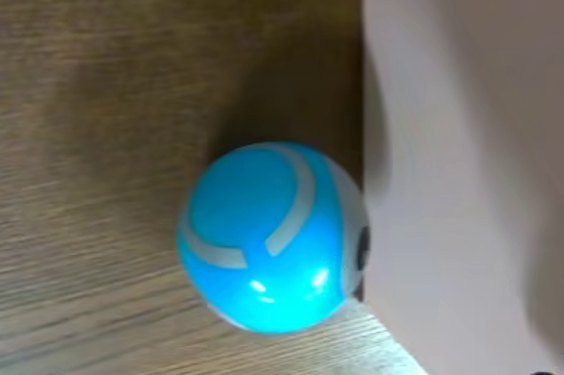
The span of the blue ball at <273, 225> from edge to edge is 5.4 centimeters.
